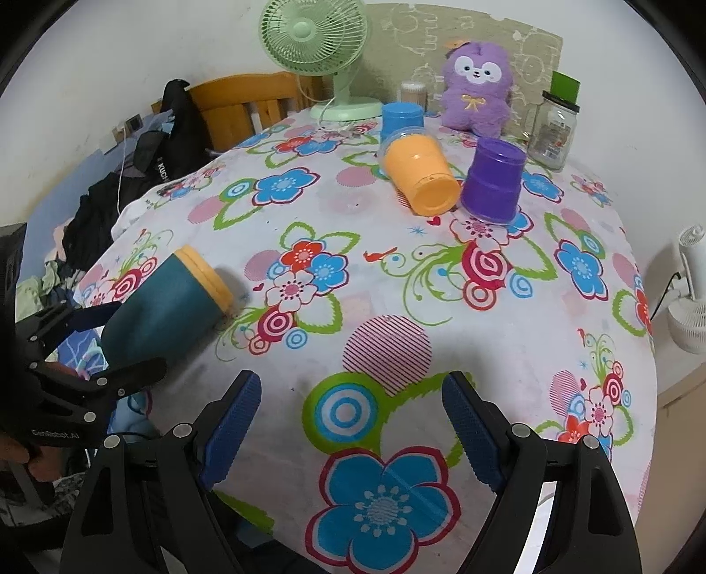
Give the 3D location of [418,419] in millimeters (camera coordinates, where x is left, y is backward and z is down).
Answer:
(-42, -153, 72)

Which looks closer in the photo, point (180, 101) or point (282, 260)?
point (282, 260)

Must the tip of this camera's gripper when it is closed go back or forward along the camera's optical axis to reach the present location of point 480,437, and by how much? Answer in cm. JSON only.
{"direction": "back", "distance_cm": 5.5}

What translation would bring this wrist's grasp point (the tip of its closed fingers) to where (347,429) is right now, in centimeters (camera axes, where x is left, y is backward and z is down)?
(0.3, -2.4, 4.1)

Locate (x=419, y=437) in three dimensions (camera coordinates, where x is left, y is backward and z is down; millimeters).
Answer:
(-41, -147, 82)

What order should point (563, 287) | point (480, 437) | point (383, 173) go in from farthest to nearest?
point (383, 173), point (563, 287), point (480, 437)

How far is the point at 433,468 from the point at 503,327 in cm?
11.5

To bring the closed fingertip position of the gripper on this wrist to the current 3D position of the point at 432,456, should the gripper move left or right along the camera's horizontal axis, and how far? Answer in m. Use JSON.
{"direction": "right", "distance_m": 0.047}

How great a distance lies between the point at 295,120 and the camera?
49.3 cm

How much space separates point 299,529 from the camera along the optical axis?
11.6cm

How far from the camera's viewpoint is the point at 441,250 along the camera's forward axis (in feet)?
0.763

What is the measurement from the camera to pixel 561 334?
17.4cm

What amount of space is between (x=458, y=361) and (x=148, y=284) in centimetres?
22.5

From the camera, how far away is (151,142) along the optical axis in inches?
25.60

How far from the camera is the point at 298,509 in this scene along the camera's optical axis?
0.124m

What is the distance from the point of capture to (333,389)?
16.8 centimetres

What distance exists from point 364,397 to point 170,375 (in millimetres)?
152

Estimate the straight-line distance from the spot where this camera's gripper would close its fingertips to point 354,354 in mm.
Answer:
53

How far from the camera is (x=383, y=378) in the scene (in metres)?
0.171

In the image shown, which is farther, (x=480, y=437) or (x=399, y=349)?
(x=399, y=349)

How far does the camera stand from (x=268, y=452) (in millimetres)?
145

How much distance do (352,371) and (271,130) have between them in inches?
20.80

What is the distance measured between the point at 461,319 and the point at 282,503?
6.92 inches

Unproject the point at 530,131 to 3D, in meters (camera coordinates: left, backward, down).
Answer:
(-0.387, -0.405, -0.370)

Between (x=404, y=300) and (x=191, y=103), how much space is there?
3.505ft

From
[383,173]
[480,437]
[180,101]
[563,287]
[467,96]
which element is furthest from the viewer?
[180,101]

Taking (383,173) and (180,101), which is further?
(180,101)
